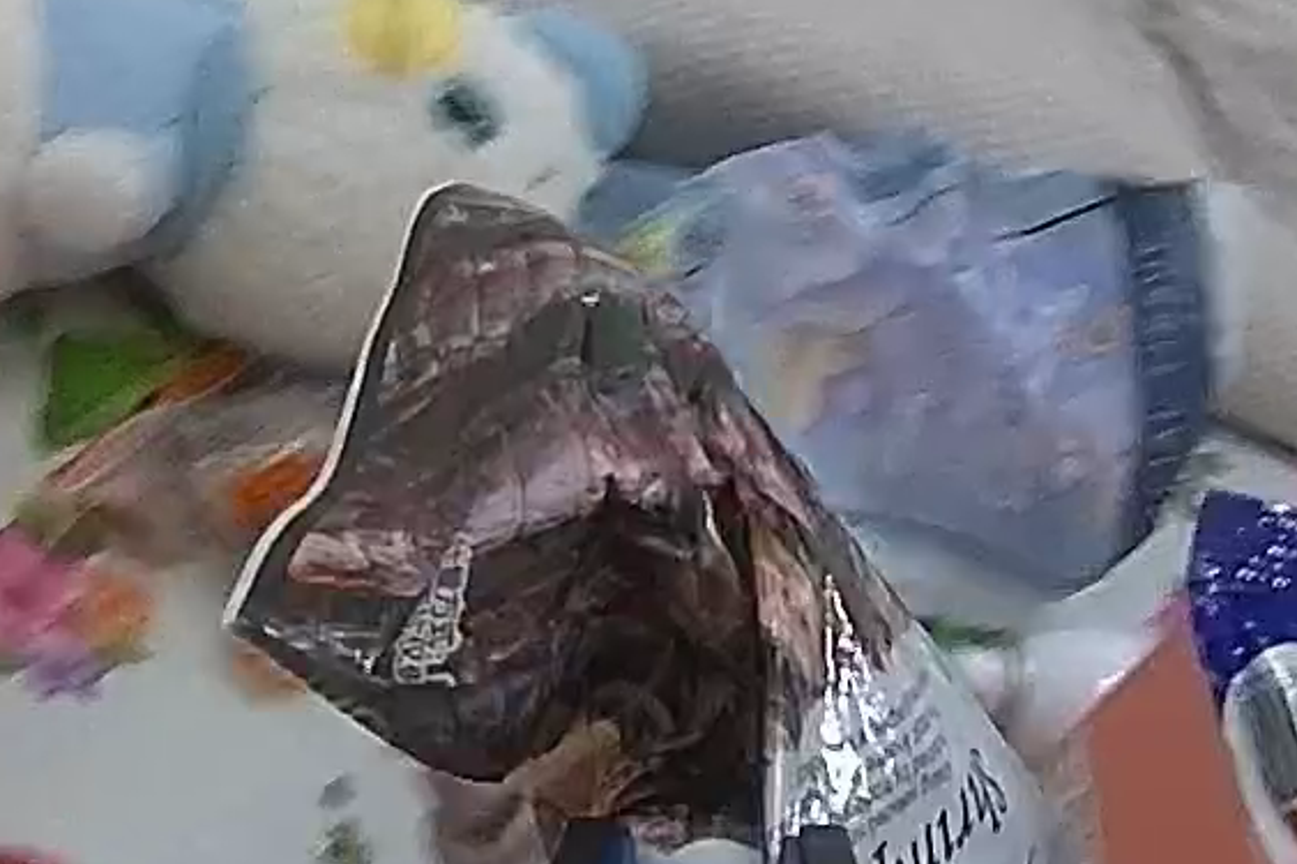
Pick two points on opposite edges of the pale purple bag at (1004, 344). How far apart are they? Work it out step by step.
Actual size ≈ 16.4 cm
Endpoints: (832, 138), (1155, 525)
Apparent size = sqrt((1155 - 832)^2 + (525 - 138)^2) = 504 px
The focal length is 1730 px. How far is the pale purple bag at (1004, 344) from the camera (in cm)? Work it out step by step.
Depth = focal length * actual size / apparent size = 1730 * 16.4 / 504 = 56.3 cm
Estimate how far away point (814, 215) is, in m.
0.518
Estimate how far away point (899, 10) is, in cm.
66.6
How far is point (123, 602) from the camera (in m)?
0.409
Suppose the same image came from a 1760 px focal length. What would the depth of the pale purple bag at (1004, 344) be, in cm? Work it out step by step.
Depth = focal length * actual size / apparent size = 1760 * 16.4 / 504 = 57.3 cm
